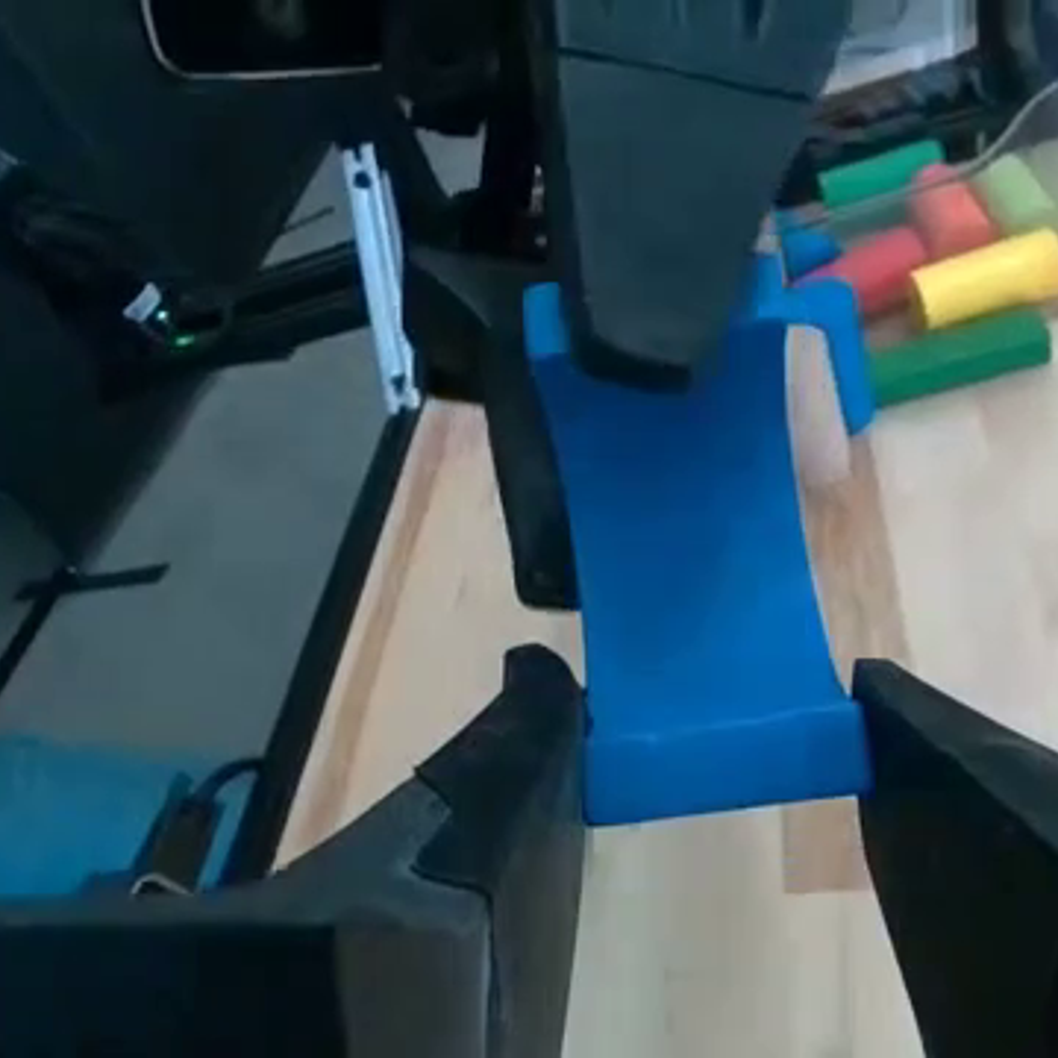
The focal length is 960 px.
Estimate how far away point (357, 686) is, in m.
0.39
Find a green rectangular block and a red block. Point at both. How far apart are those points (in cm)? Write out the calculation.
Green rectangular block: at (985, 348), depth: about 39.1 cm
Red block: at (874, 265), depth: about 43.3 cm
Gap across the image: about 5.7 cm
Depth gap = 43.3 - 39.1 = 4.2 cm
Straight-line distance = sqrt(gap across the image^2 + depth gap^2) = sqrt(5.7^2 + 4.2^2) = 7.1 cm
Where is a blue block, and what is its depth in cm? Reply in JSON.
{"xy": [724, 715], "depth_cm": 9.9}
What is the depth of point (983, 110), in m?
0.50
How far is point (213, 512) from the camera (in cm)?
221.4
